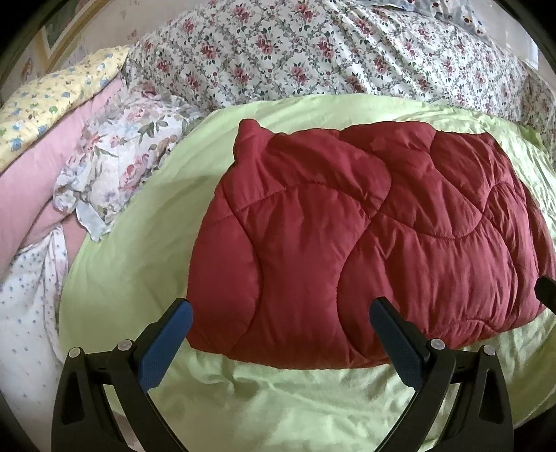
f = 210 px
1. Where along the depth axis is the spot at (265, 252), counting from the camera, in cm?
18.9
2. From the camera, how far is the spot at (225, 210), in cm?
22.0
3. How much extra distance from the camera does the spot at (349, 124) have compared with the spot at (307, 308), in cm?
25.7
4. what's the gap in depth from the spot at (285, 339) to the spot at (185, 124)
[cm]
35.7
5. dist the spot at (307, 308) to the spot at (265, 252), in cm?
6.1
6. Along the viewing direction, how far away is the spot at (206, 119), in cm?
48.9
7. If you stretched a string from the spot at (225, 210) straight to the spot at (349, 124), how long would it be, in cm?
36.1
